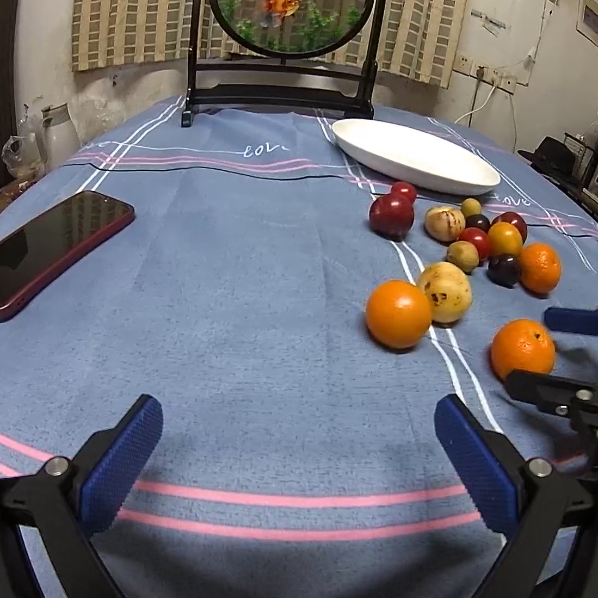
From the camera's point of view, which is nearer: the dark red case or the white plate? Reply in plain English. The nearer one is the dark red case.
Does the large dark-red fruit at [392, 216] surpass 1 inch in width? yes
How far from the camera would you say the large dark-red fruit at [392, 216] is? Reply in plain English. Looks like 10.3 inches.
